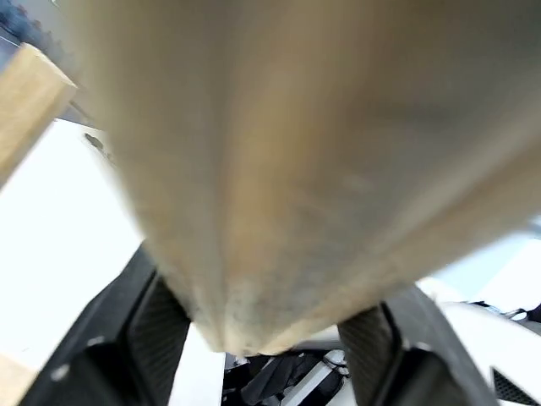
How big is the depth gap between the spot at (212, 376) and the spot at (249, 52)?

42.4 cm.

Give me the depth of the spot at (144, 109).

3.2 cm.

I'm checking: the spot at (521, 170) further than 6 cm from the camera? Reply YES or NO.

NO.

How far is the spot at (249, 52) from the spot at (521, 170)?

4.0 cm.

